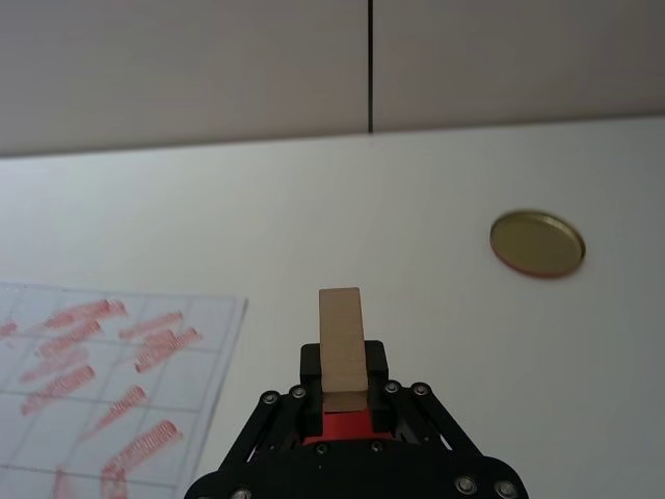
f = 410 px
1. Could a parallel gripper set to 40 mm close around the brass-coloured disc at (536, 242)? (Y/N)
N
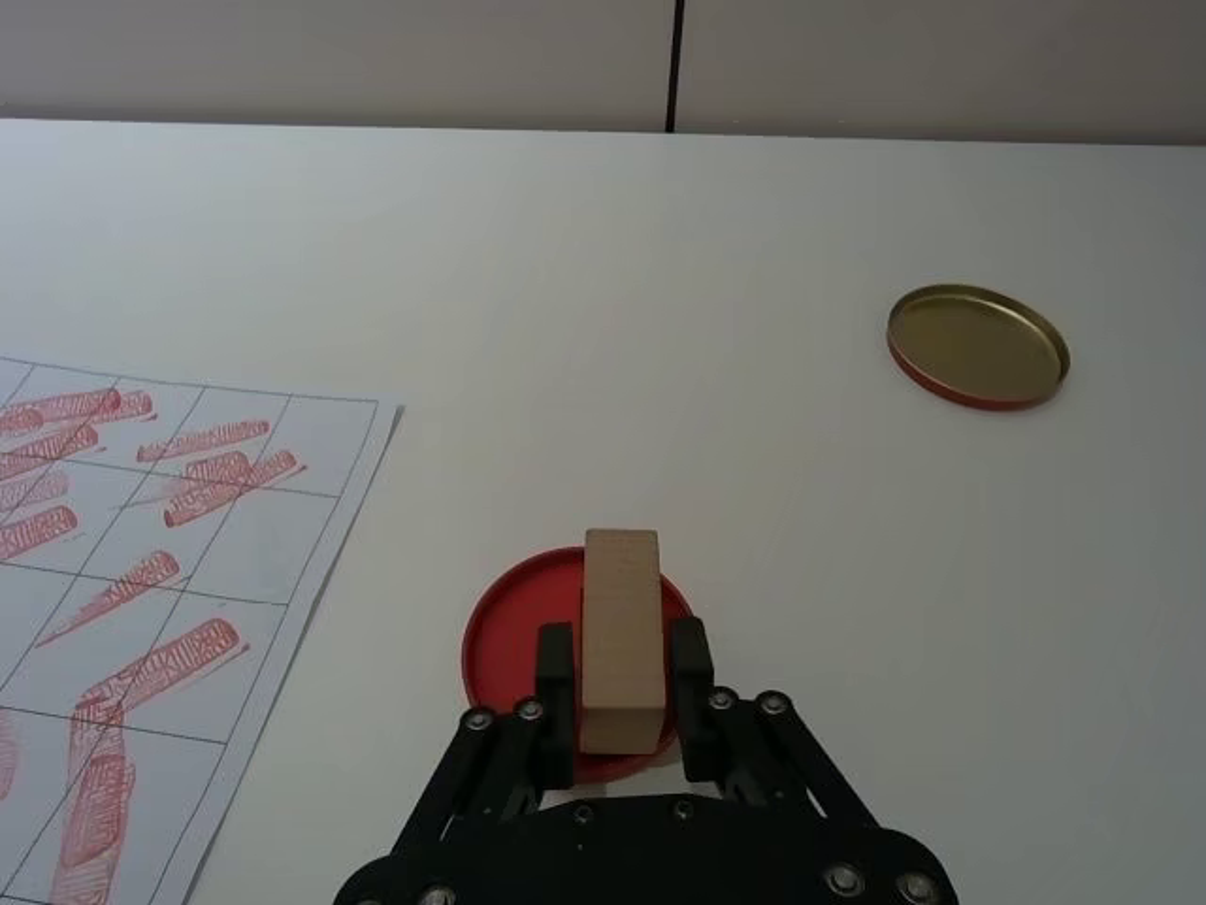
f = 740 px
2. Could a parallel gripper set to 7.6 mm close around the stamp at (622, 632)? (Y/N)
N
